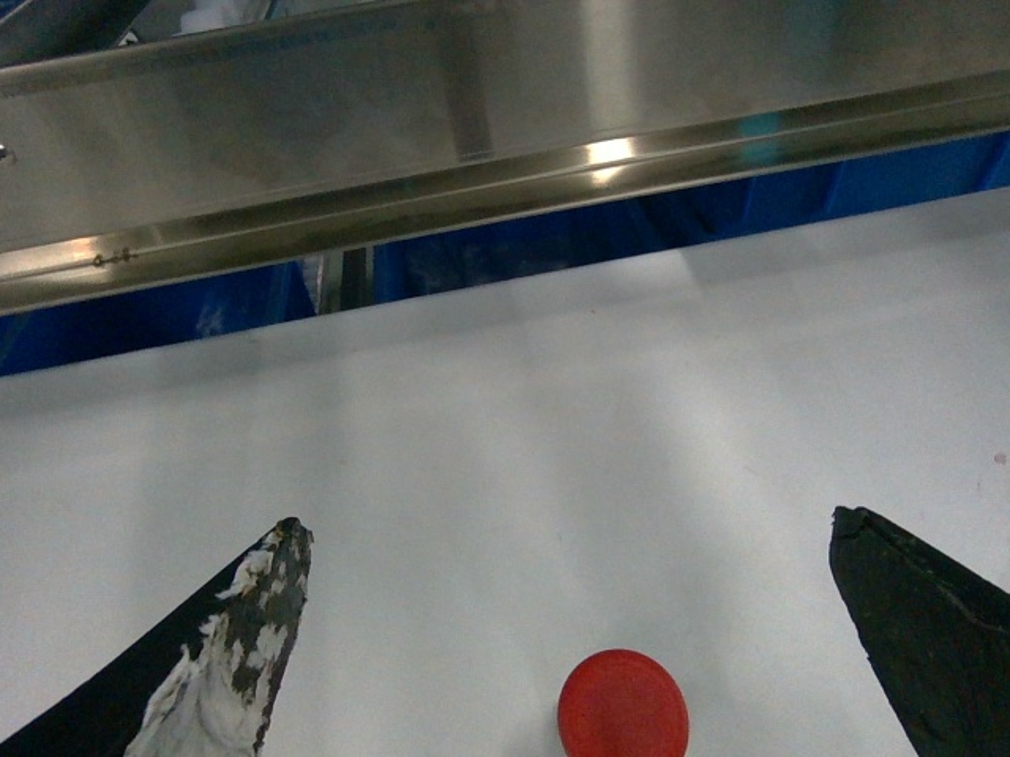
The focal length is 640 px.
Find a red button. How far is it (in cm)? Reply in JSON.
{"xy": [622, 708], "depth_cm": 18.4}
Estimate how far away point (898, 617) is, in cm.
8.7
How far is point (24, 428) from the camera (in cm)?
34.8
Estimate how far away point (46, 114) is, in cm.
22.7
